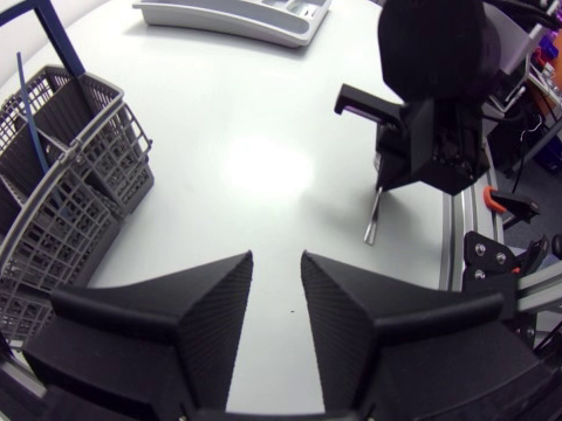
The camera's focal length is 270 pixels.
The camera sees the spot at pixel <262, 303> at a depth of 22.0 centimeters.
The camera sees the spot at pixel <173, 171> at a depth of 26.1 centimeters.
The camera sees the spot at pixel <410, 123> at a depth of 17.9 centimeters.
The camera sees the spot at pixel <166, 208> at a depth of 24.4 centimeters.
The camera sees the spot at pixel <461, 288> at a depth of 20.7 centimeters.
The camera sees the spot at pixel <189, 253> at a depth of 22.9 centimeters.
